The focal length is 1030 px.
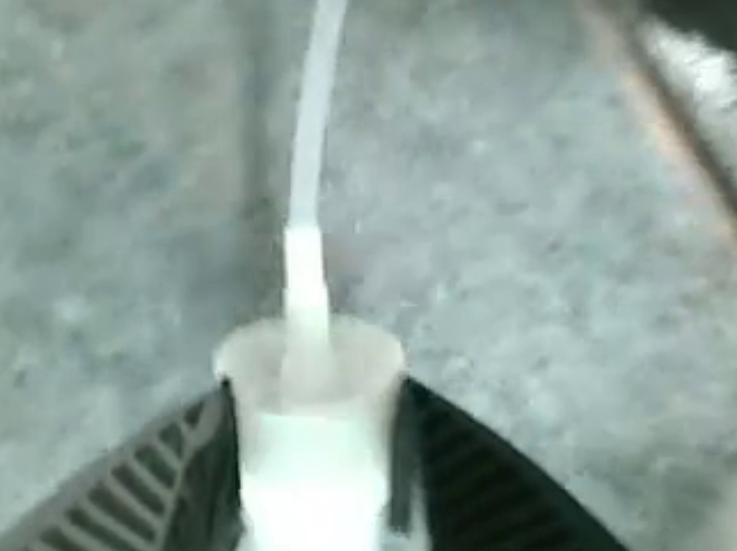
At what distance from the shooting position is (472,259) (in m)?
0.138

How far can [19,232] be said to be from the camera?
124mm

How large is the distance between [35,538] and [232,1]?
0.199 feet

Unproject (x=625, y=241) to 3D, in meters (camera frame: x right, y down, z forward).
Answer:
(0.035, -0.005, 0.143)

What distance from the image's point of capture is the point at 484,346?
0.147 m

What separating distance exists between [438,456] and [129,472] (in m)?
0.032

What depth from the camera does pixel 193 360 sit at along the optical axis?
14.0 cm

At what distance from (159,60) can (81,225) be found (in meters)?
0.023

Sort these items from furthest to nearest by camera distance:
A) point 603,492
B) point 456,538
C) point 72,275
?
point 603,492
point 72,275
point 456,538

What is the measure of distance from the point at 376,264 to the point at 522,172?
0.073 ft

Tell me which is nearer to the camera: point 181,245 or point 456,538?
point 456,538

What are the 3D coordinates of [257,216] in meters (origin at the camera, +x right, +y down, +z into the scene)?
(-0.014, -0.008, 0.130)

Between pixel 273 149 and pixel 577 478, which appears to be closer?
pixel 273 149

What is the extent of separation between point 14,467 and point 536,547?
79 millimetres

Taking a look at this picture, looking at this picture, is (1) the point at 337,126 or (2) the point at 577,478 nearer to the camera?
(1) the point at 337,126

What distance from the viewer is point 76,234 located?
0.126 meters

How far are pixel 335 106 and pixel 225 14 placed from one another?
0.017 meters

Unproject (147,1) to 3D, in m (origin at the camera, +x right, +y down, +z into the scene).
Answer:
(-0.025, -0.031, 0.113)

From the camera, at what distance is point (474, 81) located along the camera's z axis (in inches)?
4.95

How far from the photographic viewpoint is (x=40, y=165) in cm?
12.0

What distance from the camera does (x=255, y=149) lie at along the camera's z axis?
125mm

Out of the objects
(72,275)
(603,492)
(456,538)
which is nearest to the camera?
(456,538)

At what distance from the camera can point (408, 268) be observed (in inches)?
5.40
